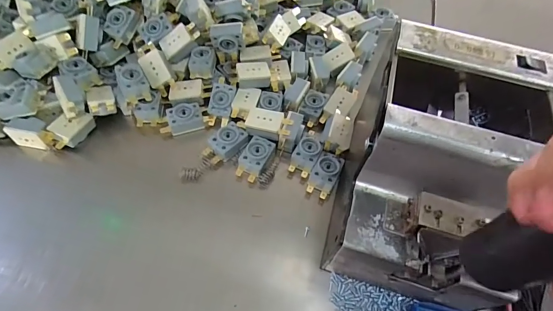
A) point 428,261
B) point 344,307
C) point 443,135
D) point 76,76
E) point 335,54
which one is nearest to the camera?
point 443,135

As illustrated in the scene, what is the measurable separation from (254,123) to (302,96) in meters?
0.07

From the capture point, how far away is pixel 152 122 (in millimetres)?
366

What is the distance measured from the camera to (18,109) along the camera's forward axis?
1.094 feet

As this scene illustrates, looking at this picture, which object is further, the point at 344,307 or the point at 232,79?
the point at 232,79

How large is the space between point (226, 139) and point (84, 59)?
0.18 m

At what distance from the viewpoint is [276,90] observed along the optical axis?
1.297 ft

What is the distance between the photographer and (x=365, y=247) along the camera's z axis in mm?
230

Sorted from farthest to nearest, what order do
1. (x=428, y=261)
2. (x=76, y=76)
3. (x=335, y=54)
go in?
(x=335, y=54)
(x=76, y=76)
(x=428, y=261)

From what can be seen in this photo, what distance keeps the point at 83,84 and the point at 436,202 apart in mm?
368

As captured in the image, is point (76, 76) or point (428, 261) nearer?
point (428, 261)

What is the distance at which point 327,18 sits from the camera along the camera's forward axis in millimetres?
461

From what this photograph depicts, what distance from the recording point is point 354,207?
0.25 meters

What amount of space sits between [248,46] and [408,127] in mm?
255

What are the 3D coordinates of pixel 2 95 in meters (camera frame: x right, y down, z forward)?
(-0.275, -0.061, 0.328)

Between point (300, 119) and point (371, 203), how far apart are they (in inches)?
5.60

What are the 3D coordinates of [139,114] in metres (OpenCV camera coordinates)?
(-0.153, -0.046, 0.365)

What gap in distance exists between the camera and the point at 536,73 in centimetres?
23.9

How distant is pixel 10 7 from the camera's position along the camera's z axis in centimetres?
41.6

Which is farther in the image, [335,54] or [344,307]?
[335,54]

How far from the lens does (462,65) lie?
243mm

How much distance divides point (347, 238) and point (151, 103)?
0.853ft

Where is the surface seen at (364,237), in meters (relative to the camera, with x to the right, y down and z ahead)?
(0.063, 0.059, 0.233)
